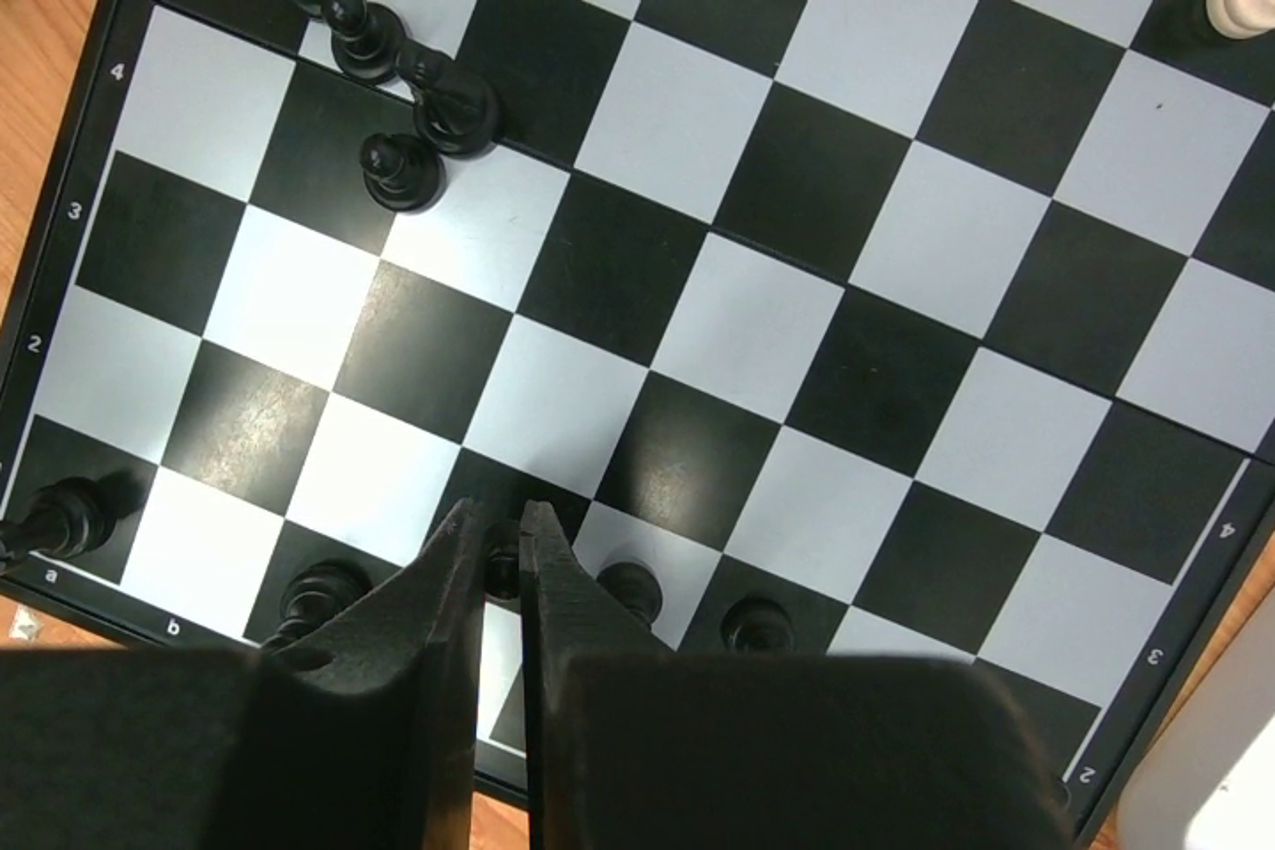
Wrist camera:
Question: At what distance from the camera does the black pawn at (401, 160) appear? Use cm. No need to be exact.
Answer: 15 centimeters

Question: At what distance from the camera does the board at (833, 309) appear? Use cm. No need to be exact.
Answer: 16 centimeters

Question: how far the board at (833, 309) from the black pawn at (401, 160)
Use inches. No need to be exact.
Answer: 4 inches

